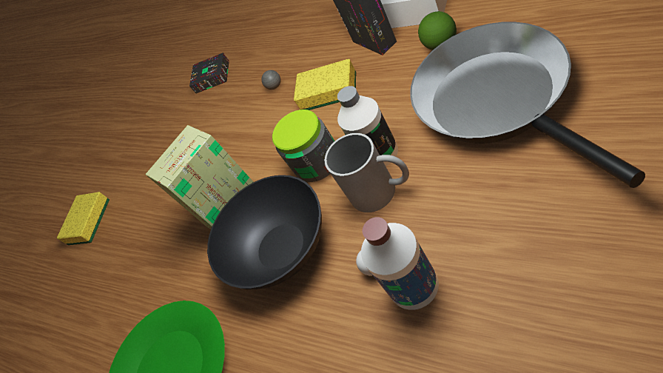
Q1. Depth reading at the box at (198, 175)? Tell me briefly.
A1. Approximately 79.7 cm.

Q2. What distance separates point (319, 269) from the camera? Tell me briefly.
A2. That's 78.0 cm.

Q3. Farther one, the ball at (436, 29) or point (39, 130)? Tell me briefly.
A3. It's point (39, 130).

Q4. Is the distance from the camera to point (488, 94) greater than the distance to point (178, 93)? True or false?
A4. false

